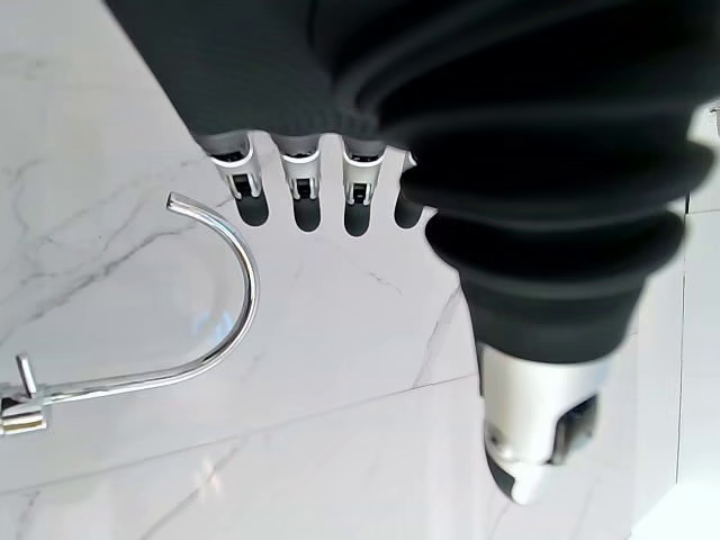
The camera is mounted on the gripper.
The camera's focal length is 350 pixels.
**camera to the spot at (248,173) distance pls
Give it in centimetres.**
11.8 centimetres.

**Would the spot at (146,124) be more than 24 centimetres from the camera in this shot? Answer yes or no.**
Yes.

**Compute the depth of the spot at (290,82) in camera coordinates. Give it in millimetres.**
64 millimetres.

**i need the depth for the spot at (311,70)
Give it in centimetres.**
6.0 centimetres.

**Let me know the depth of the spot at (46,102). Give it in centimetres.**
39.0 centimetres.

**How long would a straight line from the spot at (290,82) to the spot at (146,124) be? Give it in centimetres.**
49.2 centimetres.

